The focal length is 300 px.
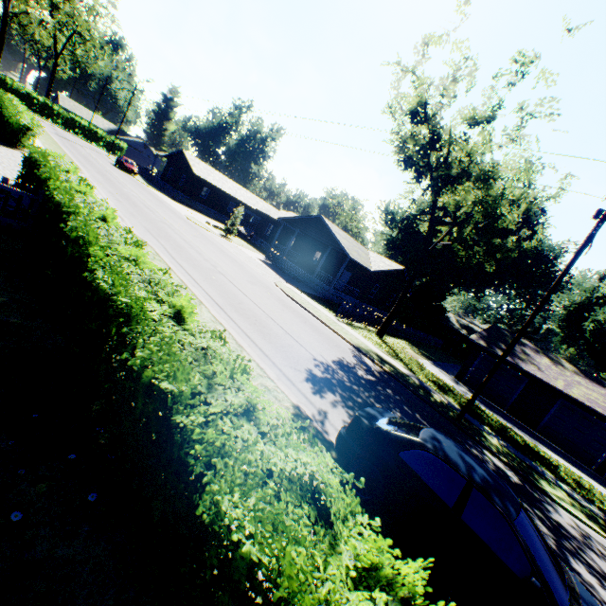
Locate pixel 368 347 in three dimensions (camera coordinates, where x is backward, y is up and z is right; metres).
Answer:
(-18.00, -2.62, 3.91)

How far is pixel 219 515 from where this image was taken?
2229 millimetres

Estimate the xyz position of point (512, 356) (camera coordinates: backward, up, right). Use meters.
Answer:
(-22.95, -4.05, 15.89)

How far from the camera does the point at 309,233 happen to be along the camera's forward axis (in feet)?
103

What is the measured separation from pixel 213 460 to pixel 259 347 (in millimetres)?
7190

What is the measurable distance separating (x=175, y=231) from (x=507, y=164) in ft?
69.6

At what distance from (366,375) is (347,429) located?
7250 millimetres

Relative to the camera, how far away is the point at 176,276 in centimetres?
1142

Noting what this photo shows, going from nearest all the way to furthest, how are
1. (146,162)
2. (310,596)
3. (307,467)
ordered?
(310,596)
(307,467)
(146,162)

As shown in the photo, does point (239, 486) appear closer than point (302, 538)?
No

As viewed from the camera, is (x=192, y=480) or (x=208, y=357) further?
(x=208, y=357)

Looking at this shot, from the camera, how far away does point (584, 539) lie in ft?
29.8

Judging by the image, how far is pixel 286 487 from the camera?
8.59ft

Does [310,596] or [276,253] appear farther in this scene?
[276,253]

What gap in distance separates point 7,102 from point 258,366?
31045 mm

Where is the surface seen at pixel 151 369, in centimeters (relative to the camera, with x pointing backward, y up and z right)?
(-323, -71, -162)

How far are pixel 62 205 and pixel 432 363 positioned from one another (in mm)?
26862

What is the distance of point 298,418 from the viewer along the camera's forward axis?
6.75m

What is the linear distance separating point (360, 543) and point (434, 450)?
132 inches

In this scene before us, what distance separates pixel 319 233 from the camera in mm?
30422

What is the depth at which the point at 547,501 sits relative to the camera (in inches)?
410

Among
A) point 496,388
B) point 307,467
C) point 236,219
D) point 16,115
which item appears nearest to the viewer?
point 307,467

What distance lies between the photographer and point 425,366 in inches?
873
